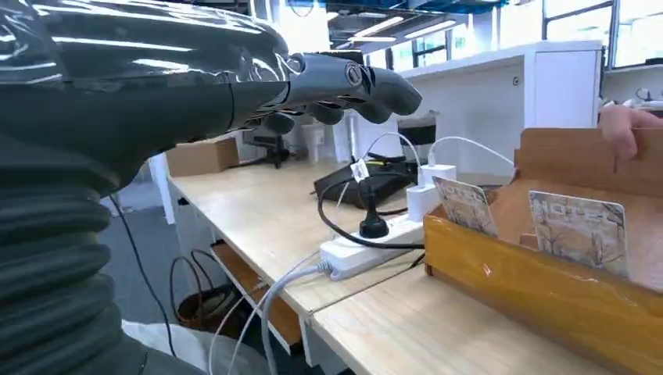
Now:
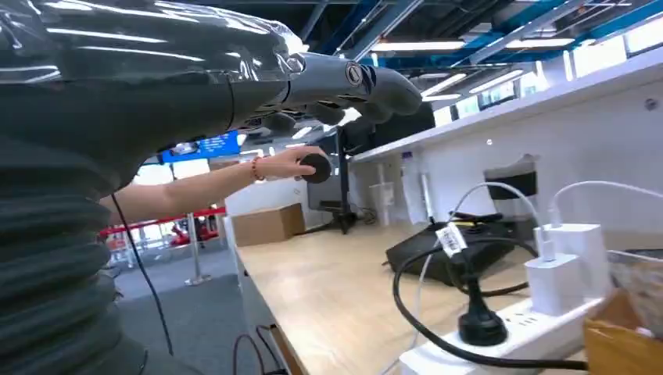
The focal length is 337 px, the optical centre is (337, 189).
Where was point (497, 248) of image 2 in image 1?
[397, 182]
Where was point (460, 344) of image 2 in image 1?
[359, 237]
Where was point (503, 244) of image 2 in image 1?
[401, 179]
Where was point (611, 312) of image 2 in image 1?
[438, 212]
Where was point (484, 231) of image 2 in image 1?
[390, 169]
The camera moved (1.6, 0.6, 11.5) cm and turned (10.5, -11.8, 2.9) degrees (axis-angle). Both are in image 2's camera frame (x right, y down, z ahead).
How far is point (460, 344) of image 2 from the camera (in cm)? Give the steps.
In image 1: (359, 237)
Lens distortion: small
Without the rotation = (359, 237) rotated by (-10.5, 11.8, -2.9) degrees = (438, 303)
Parallax in y = 303 - 344 = -41 px
Pixels from centre = 303 - 189 = 114 px
Depth = (focal length * move down - pixels from centre * move ahead) / parallax = (337 * 0.6 - 114 * 11.5) / (-41) = (202.2 - 1311) / (-41) = -1108.8 / (-41) = 27.0 cm
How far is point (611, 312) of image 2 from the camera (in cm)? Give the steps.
In image 1: (438, 212)
Lens distortion: small
Without the rotation = (438, 212) rotated by (-10.5, 11.8, -2.9) degrees = (527, 273)
Parallax in x = 527 - 611 = -84 px
Pixels from centre = 527 - 337 = 190 px
Depth = (focal length * move right - pixels from centre * move ahead) / parallax = (337 * 1.6 - 190 * 11.5) / (-84) = (539.2 - 2185) / (-84) = -1645.8 / (-84) = 19.6 cm
